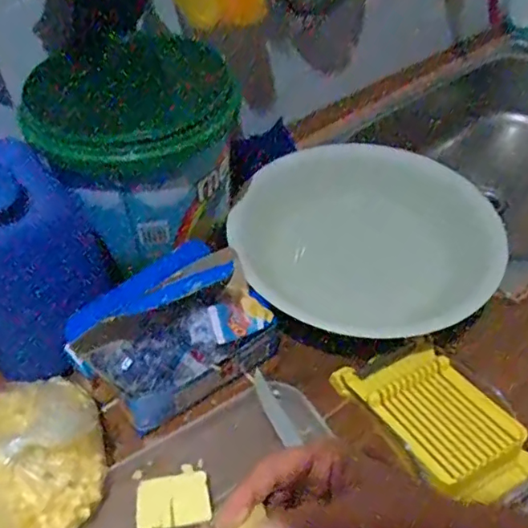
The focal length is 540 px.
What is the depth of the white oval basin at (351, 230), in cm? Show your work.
Endpoints: (227, 241), (507, 241)
Actual span ≈ 42.8 cm
Apparent span = 507 − 227 = 280 px
Distance = focal length × actual span / apparent span = 540 × 42.8 / 280 = 82.5 cm
